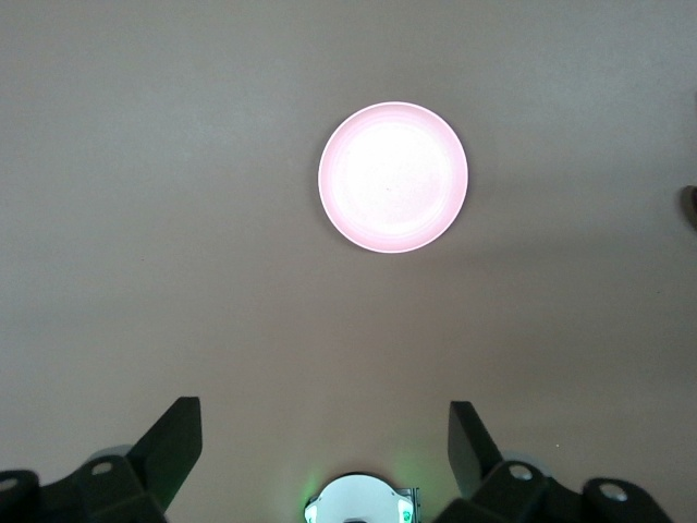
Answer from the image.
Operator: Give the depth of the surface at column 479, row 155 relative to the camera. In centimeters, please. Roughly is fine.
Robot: 58 centimeters.
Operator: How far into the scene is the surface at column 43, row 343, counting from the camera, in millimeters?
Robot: 669 millimeters.
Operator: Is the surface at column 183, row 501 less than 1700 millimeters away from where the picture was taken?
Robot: Yes.
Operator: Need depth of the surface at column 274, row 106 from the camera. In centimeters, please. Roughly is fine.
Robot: 57 centimeters.
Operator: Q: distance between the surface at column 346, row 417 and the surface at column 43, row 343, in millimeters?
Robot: 502 millimeters.
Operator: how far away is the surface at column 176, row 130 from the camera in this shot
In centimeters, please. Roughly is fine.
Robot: 58 centimeters.
